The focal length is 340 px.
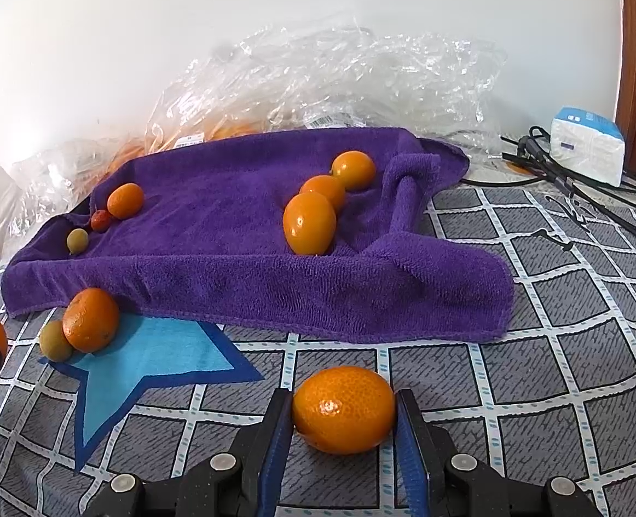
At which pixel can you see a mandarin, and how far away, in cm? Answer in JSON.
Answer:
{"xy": [125, 199], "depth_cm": 29.2}

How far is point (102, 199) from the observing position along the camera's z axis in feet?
1.035

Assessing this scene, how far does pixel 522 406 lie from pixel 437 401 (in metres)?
0.038

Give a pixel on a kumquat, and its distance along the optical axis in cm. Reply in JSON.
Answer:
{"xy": [343, 409], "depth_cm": 9.5}

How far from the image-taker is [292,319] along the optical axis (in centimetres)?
15.8

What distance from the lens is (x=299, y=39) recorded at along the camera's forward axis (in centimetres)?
38.1

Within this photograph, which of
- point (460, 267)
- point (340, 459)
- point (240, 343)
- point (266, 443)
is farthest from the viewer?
point (240, 343)

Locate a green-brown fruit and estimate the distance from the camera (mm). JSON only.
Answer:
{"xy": [77, 240], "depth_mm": 261}

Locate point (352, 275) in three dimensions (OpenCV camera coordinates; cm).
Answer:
(1.5, 0.7, 14.0)

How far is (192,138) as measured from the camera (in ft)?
1.262

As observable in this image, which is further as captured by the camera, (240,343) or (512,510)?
(240,343)

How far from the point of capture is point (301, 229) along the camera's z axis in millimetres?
190

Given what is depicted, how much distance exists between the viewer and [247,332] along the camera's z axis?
0.545 feet

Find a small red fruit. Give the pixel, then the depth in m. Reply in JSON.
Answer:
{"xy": [100, 219], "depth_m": 0.285}

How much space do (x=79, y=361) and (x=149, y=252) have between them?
0.328 feet

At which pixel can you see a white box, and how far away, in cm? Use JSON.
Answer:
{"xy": [590, 145], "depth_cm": 25.6}

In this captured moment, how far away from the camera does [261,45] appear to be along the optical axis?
0.383 metres

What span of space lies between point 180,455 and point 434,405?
109mm

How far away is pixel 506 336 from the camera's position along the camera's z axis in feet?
0.451

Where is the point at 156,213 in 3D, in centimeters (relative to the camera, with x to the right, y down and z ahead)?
(-15.3, -4.7, 29.4)

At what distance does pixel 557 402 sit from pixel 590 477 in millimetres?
37

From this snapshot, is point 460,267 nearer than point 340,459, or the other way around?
point 340,459
